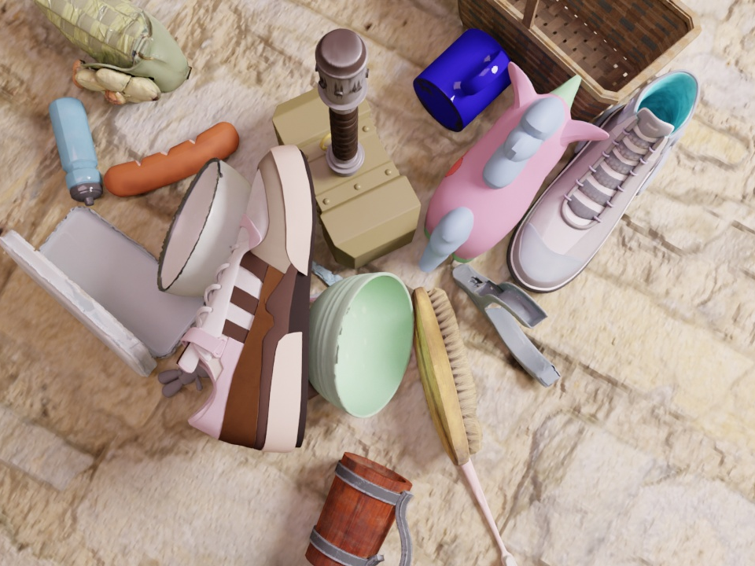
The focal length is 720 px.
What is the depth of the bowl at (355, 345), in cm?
75.2
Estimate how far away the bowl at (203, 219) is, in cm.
77.7
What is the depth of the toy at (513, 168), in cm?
75.1
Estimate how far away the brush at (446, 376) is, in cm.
77.7
